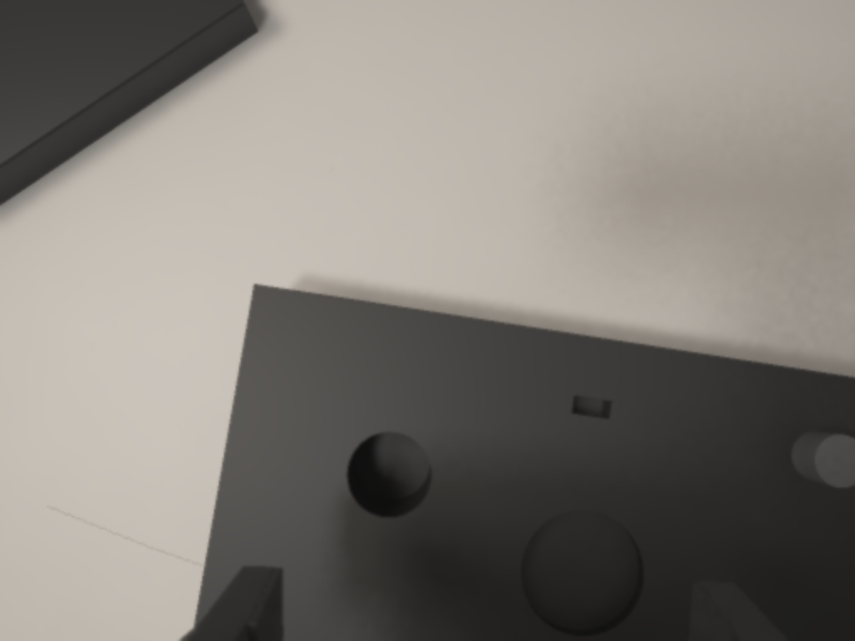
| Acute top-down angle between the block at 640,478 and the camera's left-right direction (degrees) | 9 |
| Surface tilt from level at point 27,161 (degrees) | 89 |
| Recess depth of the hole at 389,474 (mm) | 30 |
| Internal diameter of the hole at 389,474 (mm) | 25 |
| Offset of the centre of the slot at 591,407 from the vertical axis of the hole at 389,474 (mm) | 63 |
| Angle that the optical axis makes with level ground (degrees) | 86 |
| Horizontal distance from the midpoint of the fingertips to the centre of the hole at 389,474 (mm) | 30 |
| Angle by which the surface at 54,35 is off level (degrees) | 0 |
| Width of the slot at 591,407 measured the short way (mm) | 5 |
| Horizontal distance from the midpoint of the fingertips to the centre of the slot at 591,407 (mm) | 54 |
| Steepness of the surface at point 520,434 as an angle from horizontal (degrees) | 0 |
